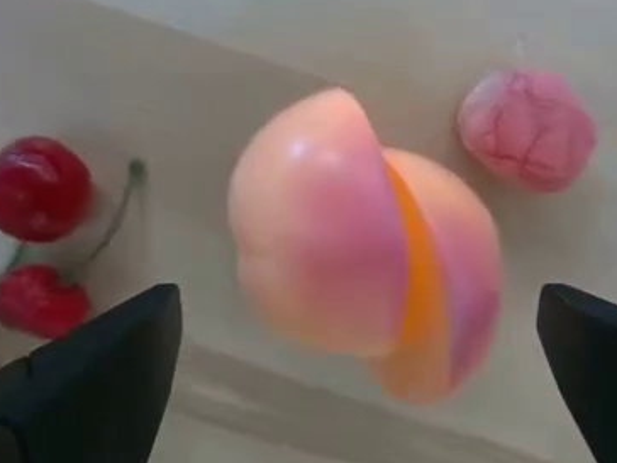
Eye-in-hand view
- I need the approach-axis distance from the fingertips to the small pink berry. In mm, please. Format: JSON
- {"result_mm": 15}
- Along the tool's up/down axis, how far is the small pink berry from the gripper's pointing line? In mm, please. Format: JSON Use signs: + is down.
- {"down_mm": -34}
- how far should the hand go to the side and up or down to be in front of the pink-orange round fruit
In mm, please. Format: JSON Positive means left and down.
- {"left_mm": 3, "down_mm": -14}
- Determine the left-right offset of the small pink berry from the fingertips. In mm, please. Format: JSON Use signs: + is left.
- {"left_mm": -30}
